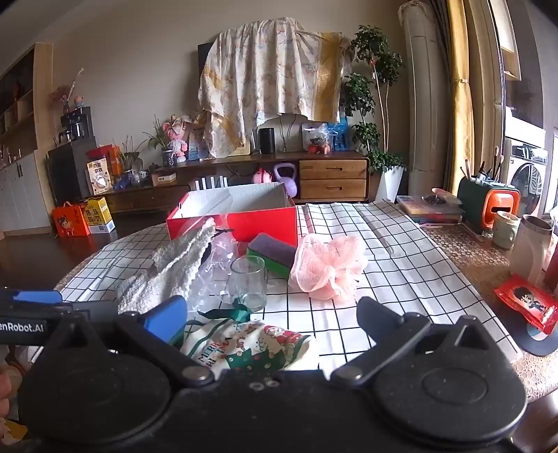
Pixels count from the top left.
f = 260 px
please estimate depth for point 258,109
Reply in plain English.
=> About 181 centimetres.
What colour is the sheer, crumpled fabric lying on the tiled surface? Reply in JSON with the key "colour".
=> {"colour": "pink"}
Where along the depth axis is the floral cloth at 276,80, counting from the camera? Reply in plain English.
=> About 172 centimetres.
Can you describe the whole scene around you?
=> I'm facing a white tiled surface with a red, white-lined box, a glass container and several crumpled fabrics on it. Behind it is a long wooden cabinet with drawers, with a patterned cloth hanging above it and a tall leafy plant beside it. A front-loading washing machine stands off to the right, and dark shelving is on the left.
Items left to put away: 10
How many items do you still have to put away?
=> I still have 10 items to put away.
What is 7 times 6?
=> It's 42.
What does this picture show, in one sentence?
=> It shows a living space seen past a black gripper, with a white tiled surface in front of me holding a red box, crumpled cloths and a glass container.
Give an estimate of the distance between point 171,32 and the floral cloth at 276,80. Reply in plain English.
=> About 111 centimetres, straight-line.
